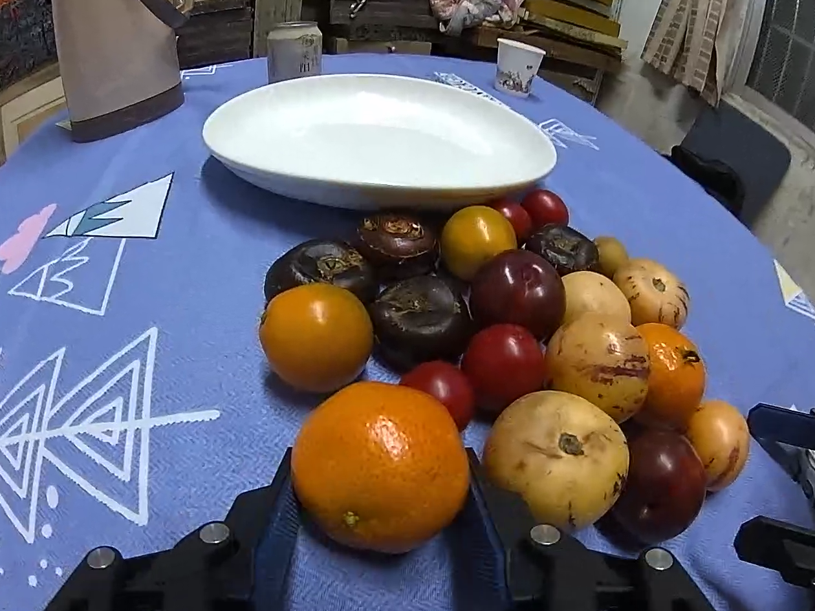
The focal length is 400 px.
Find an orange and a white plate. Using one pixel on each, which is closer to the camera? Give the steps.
Orange: pixel (380, 467), depth ≈ 8.7 cm
White plate: pixel (380, 141), depth ≈ 28.0 cm
Comparison: 8.7 < 28.0
Closer: orange
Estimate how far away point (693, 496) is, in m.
0.096
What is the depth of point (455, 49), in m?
1.151
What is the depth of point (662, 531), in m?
0.100
